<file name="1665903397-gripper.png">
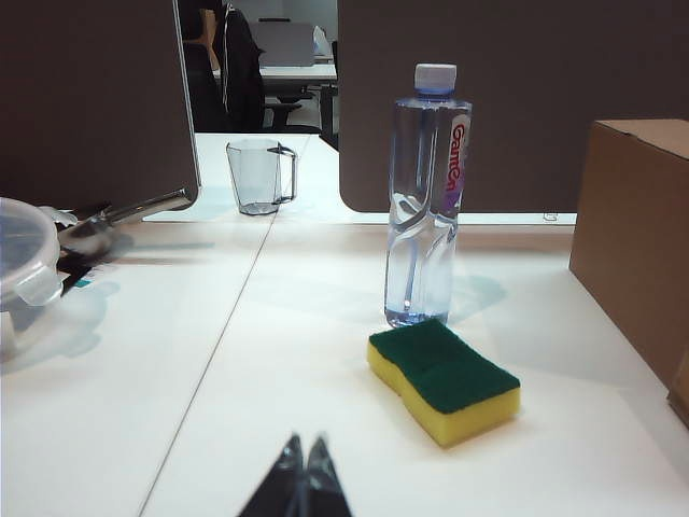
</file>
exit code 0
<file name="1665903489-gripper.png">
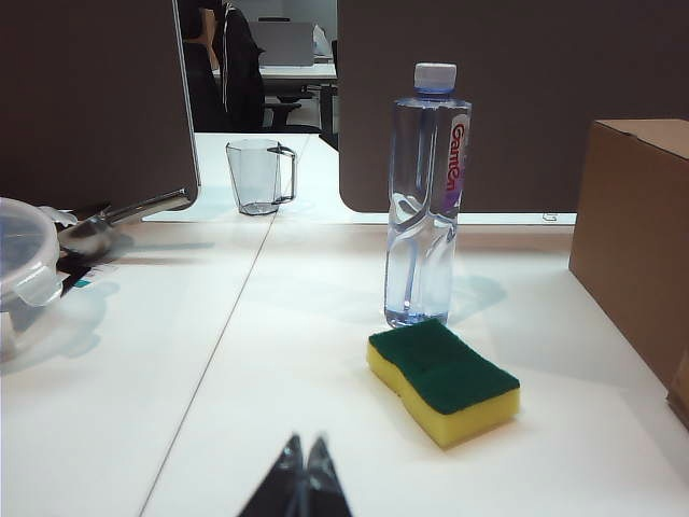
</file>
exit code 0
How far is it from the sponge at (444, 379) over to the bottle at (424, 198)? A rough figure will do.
Just about 15 centimeters.
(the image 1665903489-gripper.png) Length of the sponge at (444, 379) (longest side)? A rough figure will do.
It measures roughly 10 centimeters.
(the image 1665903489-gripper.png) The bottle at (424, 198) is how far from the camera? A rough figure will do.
Maybe 40 centimeters.
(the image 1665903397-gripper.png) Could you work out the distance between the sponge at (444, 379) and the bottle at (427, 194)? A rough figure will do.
My estimate is 15 centimeters.
